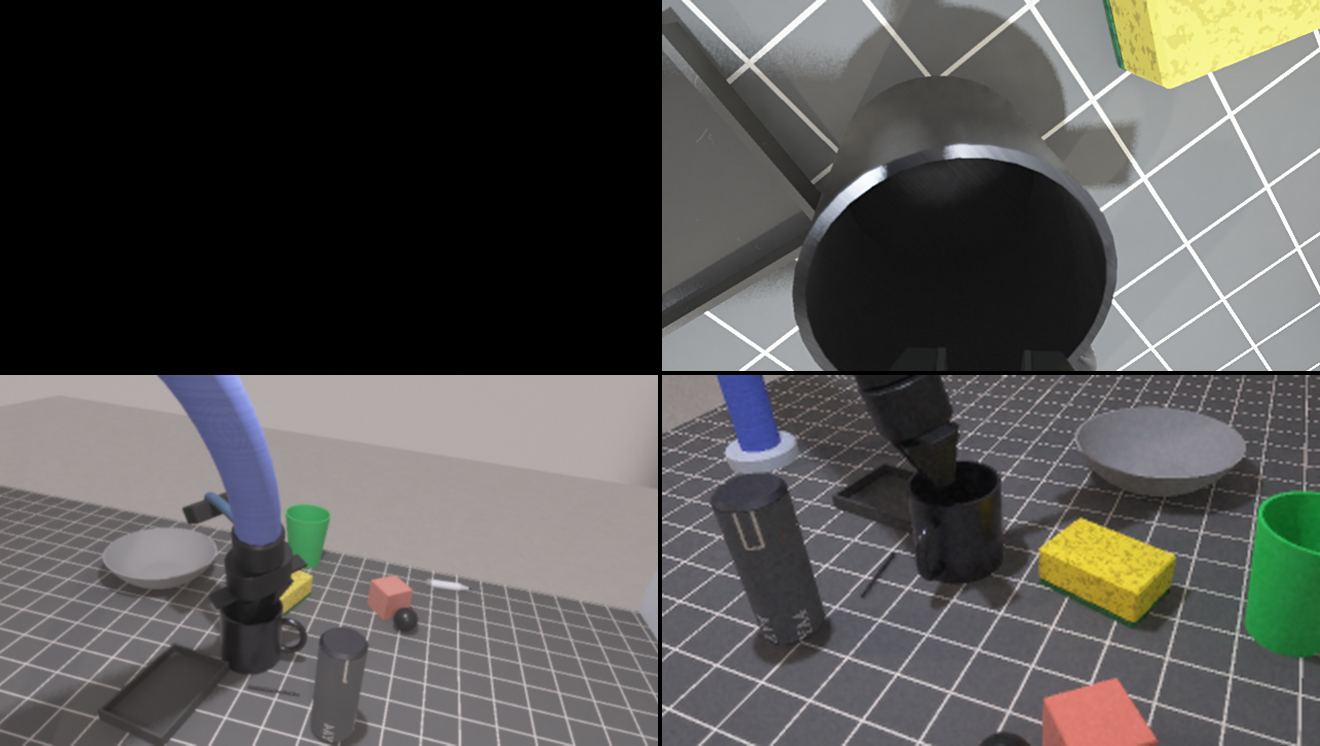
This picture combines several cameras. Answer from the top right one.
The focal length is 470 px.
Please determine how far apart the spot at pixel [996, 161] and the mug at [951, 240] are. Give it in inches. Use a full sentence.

The 3D distance between the spot at pixel [996, 161] and the mug at [951, 240] comes to 1.6 inches.

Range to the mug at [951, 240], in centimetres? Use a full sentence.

The z-distance from the camera to the mug at [951, 240] is 20.7 centimetres.

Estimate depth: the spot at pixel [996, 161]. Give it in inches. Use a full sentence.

The depth of the spot at pixel [996, 161] is 7.7 inches.

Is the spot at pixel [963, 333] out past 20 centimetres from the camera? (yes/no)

No

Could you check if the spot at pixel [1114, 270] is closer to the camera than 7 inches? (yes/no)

Yes

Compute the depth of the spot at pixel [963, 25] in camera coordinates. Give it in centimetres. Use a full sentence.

In this image, the depth of the spot at pixel [963, 25] is roughly 17.6 centimetres.

